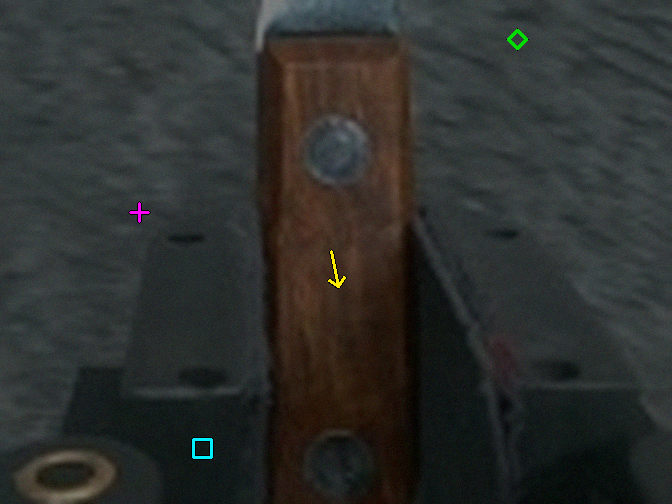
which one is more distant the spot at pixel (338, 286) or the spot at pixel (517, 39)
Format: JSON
{"estimate": "spot at pixel (517, 39)"}
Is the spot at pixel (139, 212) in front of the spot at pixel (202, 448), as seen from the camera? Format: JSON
{"estimate": false}
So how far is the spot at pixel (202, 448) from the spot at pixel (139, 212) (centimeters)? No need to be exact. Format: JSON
{"estimate_cm": 11}
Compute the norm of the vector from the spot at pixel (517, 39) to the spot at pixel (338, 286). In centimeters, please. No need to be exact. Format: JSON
{"estimate_cm": 12}
